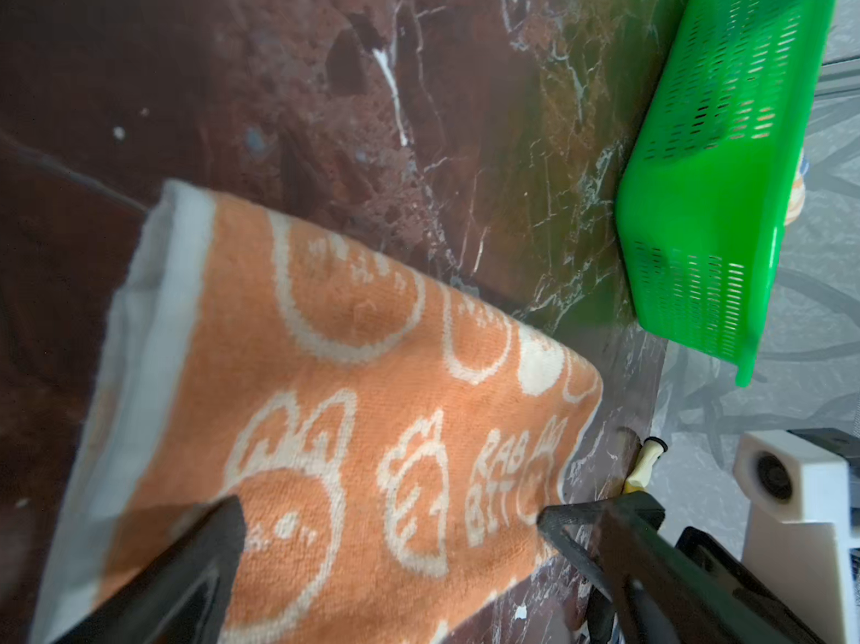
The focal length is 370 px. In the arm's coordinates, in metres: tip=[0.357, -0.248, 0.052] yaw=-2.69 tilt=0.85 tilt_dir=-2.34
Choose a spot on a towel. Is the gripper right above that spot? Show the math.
Towel: pixel (350, 420)
Spot straight below the gripper: (342, 476)
Error right in the picture ≈ 0.002 m
Error up in the picture ≈ 0.017 m
Picture right, in the arm's axes = (cos(yaw), sin(yaw)) = (cos(-2.69), sin(-2.69)) = (-0.900, -0.436)
Picture up, in the arm's axes = (-sin(yaw), cos(yaw)) = (0.436, -0.900)
Move = error right × picture right + error up × picture up = 0.002 × (-0.900, -0.436) + 0.017 × (0.436, -0.900) = (0.006, -0.016) m
New position = tip + move = (0.357, -0.248) + (0.006, -0.016) = (0.363, -0.264) m
Distance to move = √(0.006² + (-0.016)²) = 0.017 m
Lined up (within 0.02 m)? 0.017 < 0.02, so yes
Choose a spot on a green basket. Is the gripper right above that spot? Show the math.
Green basket: pixel (719, 158)
Spot straight below the gripper: (342, 476)
Error right in the picture ≈ 0.240 m
Error up in the picture ≈ 0.112 m
Picture right, in the arm's axes = (cos(yaw), sin(yaw)) = (cos(-2.69), sin(-2.69)) = (-0.900, -0.436)
Picture up, in the arm's axes = (-sin(yaw), cos(yaw)) = (0.436, -0.900)
Move = error right × picture right + error up × picture up = 0.240 × (-0.900, -0.436) + 0.112 × (0.436, -0.900) = (-0.167, -0.205) m
New position = tip + move = (0.357, -0.248) + (-0.167, -0.205) = (0.190, -0.453) m
Distance to move = √((-0.167)² + (-0.205)²) = 0.264 m
Lined up (within 0.02 m)? 0.264 ≥ 0.02, so no
